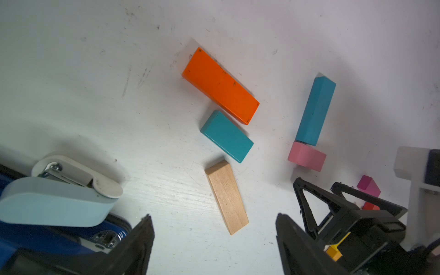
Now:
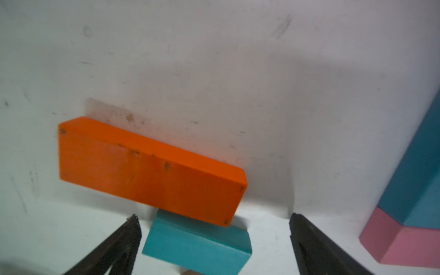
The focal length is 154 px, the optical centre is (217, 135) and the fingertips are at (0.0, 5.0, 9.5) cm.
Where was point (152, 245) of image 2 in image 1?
[209, 126]
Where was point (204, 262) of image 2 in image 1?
[232, 144]
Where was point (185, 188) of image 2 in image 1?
[237, 97]
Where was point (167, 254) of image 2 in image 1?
[215, 135]
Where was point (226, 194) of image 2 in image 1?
[251, 106]
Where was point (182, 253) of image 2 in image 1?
[223, 135]
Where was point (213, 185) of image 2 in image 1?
[248, 99]
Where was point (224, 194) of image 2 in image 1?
[251, 105]
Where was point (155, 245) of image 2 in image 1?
[211, 126]
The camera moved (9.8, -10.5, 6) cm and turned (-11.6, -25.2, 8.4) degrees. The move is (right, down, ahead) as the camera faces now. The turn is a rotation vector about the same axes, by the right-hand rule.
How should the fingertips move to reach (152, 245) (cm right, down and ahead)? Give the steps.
Match in image 1: (209, 126)
Lens distortion: small
With the camera's turn undone = (209, 126) rotated by (11.6, 25.2, -8.4) degrees = (277, 87)
Disparity in y = 87 - 245 = -158 px
Pixels from centre = 87 - 135 = -48 px
Depth = (focal length * move down - pixels from centre * move ahead) / disparity = (154 * (-10.5) - (-48) * 6) / (-158) = (-1617 - (-288)) / (-158) = -1329 / (-158) = 8.4 cm
Right of the camera ≈ -3.6 cm
Down from the camera ≈ 5.6 cm
From the fingertips = (right, down, depth) - fingertips = (-3.6, 5.6, 8.4) - (0.0, 5.0, 9.5) = (-3.6, 0.6, -1.1) cm
Between the fingers? maybe
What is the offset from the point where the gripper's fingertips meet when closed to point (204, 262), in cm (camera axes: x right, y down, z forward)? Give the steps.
Match in image 1: (232, 144)
Lens distortion: small
With the camera's turn undone = (232, 144) rotated by (11.6, 25.2, -8.4) degrees = (308, 103)
Disparity in y = 103 - 262 = -159 px
Pixels from centre = 103 - 135 = -32 px
Depth = (focal length * move down - pixels from centre * move ahead) / disparity = (154 * (-10.5) - (-32) * 6) / (-159) = (-1617 - (-192)) / (-159) = -1425 / (-159) = 9.0 cm
Right of the camera ≈ -0.8 cm
Down from the camera ≈ 6.9 cm
From the fingertips = (right, down, depth) - fingertips = (-0.8, 6.9, 9.0) - (0.0, 5.0, 9.5) = (-0.8, 1.9, -0.5) cm
Between the fingers? maybe
